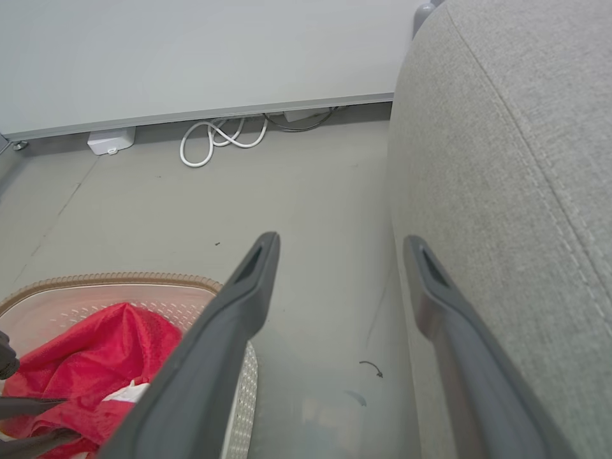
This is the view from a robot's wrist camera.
**From the camera, how far is point (x=255, y=94)? No need to be exact.**
65 centimeters

**Point (x=582, y=125) to point (x=408, y=27), how far? No need to be exact.**
52 centimeters

**Camera distance of point (x=325, y=68)? No need to be exact.**
60 centimeters

**Let me know the depth of point (x=223, y=134). No need to be exact.**
74 centimeters

**Depth of point (x=582, y=125) from the viewer? No need to be exact.**
12 centimeters

